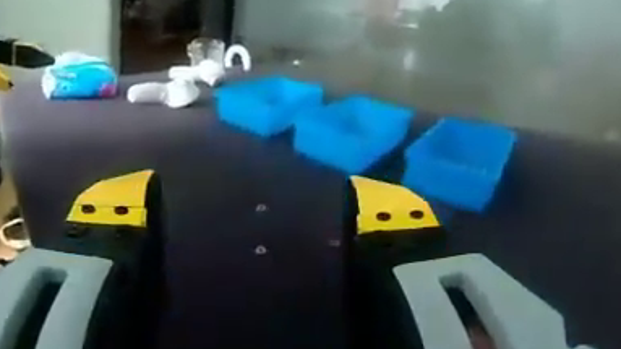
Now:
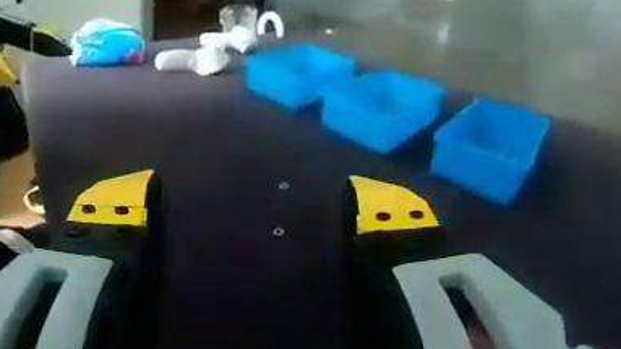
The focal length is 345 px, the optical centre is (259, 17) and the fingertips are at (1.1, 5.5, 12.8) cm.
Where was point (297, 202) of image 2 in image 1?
[276, 222]
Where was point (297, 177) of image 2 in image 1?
[274, 200]
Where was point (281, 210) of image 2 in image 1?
[262, 229]
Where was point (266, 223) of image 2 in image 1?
[248, 242]
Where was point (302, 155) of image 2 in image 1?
[277, 179]
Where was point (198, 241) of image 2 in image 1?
[183, 262]
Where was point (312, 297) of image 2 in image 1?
[300, 308]
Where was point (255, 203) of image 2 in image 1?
[234, 225]
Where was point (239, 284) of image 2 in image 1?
[227, 299]
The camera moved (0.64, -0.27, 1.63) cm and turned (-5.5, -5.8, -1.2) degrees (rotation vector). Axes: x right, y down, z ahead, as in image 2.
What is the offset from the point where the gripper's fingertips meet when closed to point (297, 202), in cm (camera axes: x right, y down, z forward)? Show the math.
Same point in image 1: (276, 222)
Lens distortion: too large to triangulate
Depth by eye ≈ 28.5 cm
Right of the camera ≈ 3.5 cm
Down from the camera ≈ 17.1 cm
Offset = (right, down, depth) - fingertips = (3.5, 17.1, 28.5) - (1.1, 5.5, 12.8) = (2.4, 11.6, 15.7) cm
Would the fingertips close on that exact spot? no
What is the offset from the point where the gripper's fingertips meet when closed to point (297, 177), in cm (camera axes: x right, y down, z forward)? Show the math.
Same point in image 1: (274, 200)
Lens distortion: too large to triangulate
Depth by eye ≈ 32.4 cm
Right of the camera ≈ 3.8 cm
Down from the camera ≈ 16.4 cm
Offset = (right, down, depth) - fingertips = (3.8, 16.4, 32.4) - (1.1, 5.5, 12.8) = (2.7, 10.9, 19.6) cm
Would the fingertips close on that exact spot? no
